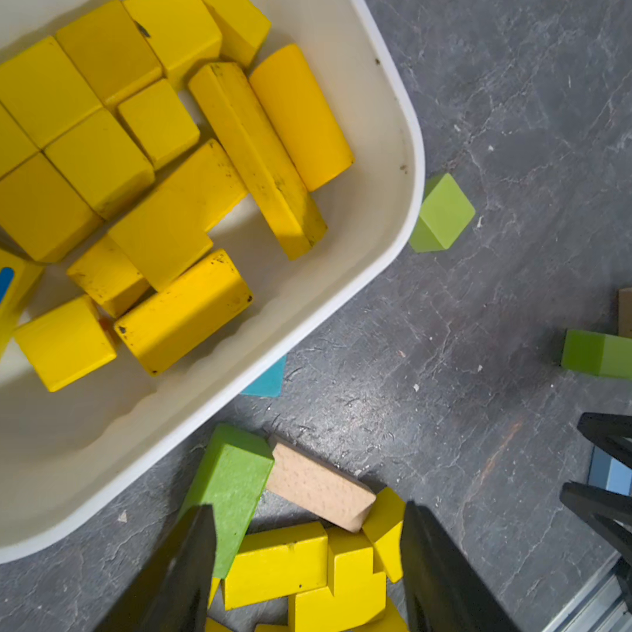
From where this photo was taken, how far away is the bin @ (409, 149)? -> Roughly 17.2 centimetres.
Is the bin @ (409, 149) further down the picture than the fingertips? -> No.
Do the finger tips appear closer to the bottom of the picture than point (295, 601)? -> No.
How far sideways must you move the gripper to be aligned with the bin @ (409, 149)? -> Probably 4.6 centimetres right.
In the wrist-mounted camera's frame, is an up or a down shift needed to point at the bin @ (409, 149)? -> Should be up.
